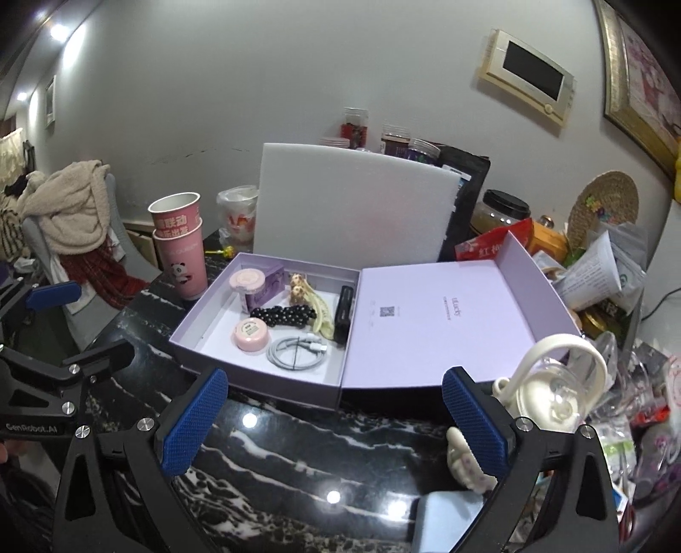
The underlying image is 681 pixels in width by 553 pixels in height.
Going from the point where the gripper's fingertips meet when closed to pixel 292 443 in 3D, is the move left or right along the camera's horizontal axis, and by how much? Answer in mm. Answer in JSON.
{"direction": "left", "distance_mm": 50}

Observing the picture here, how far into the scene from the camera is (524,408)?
0.15 m

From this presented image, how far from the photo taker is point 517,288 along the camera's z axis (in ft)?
0.94

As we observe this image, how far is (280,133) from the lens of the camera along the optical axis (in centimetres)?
56.1

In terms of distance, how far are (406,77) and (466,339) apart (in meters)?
0.53

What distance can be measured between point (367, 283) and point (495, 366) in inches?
8.50

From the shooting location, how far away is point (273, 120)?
54.2 centimetres

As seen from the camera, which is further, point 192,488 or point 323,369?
point 323,369

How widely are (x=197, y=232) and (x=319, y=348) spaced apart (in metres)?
0.26

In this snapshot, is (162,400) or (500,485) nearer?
(500,485)

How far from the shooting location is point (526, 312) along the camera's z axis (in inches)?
10.10

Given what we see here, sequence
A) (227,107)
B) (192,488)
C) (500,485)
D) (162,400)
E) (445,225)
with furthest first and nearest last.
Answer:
(227,107), (445,225), (162,400), (192,488), (500,485)

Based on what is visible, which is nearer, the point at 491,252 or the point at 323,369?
the point at 323,369

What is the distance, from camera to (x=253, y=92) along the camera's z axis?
50.4 centimetres

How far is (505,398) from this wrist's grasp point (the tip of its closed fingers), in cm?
15.0

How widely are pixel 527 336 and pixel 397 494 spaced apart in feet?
0.73

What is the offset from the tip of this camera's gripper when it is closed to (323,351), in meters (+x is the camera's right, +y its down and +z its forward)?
(-0.018, 0.044, 0.215)

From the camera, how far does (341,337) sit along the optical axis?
0.36 metres

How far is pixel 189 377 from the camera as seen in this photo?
11.76 inches

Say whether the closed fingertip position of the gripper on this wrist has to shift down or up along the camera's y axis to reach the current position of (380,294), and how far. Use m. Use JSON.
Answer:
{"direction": "up", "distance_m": 0.032}

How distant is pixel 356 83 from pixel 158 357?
651 mm

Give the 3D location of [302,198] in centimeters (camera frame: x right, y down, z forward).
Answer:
(-5.7, -15.7, 42.4)

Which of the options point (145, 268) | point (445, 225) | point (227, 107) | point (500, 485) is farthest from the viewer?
point (145, 268)

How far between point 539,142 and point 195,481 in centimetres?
84.4

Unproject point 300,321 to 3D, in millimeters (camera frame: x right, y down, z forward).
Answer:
(-50, 44, 372)

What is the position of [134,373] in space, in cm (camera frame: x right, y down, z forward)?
(-29.1, 12.0, 28.3)

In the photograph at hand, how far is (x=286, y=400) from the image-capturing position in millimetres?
293
